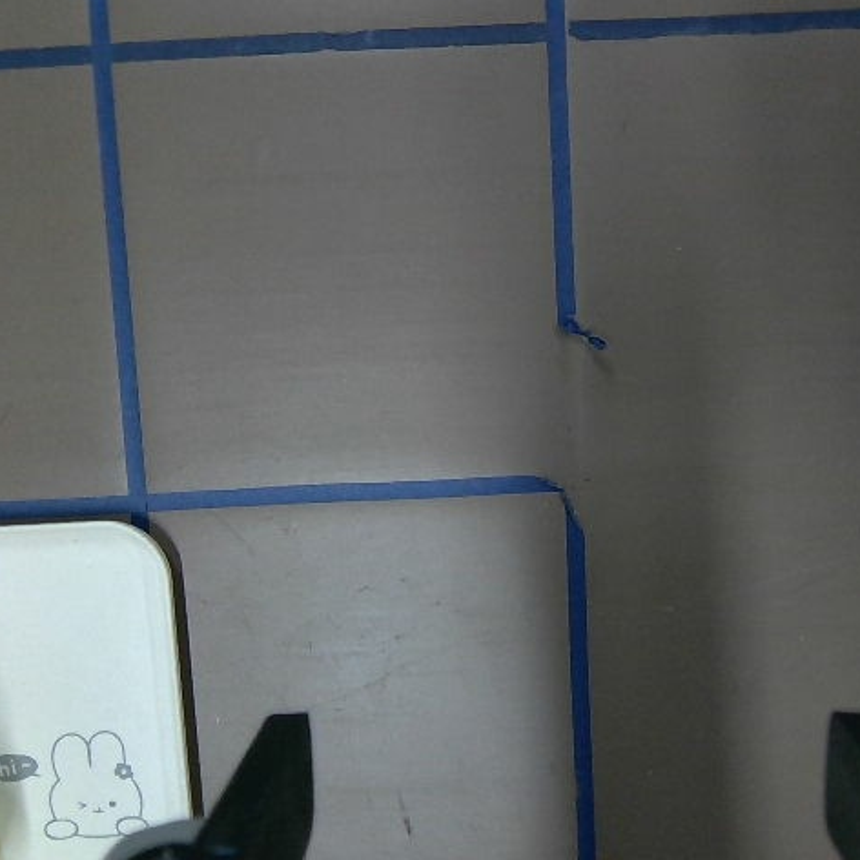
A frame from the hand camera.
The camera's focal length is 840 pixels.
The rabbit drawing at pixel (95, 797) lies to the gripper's left.
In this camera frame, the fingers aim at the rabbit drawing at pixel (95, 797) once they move down.
